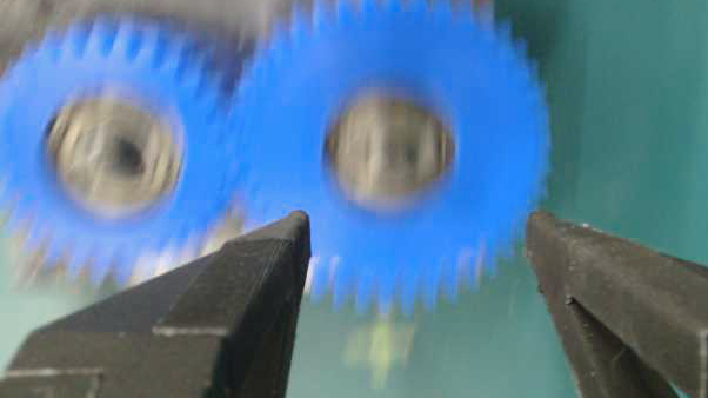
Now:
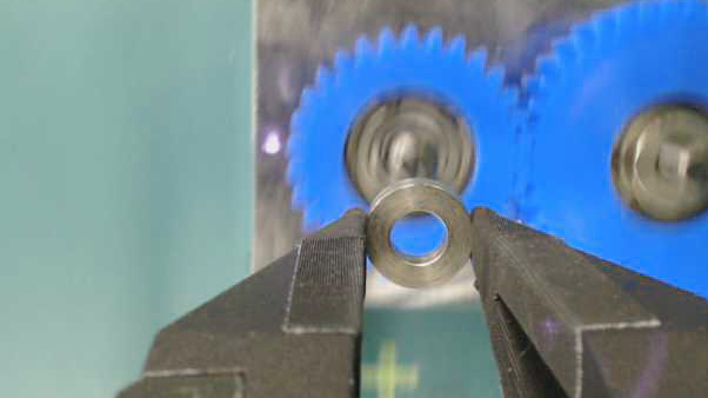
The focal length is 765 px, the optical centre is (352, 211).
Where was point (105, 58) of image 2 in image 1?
out of view
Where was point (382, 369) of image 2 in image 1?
hidden
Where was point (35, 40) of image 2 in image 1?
out of view
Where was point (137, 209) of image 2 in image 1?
out of view
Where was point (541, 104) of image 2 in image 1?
[244, 97]
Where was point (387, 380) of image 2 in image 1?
hidden
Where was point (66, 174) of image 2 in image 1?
out of view
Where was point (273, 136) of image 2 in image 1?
hidden
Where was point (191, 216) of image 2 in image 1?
out of view
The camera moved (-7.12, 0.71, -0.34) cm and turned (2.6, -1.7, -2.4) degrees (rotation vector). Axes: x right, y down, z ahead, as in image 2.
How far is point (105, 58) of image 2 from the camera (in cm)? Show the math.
In image 1: out of view, so can't triangulate
Estimated depth: about 25.9 cm
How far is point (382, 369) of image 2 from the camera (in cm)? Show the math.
In image 1: hidden, so can't triangulate
Estimated depth: about 28.0 cm
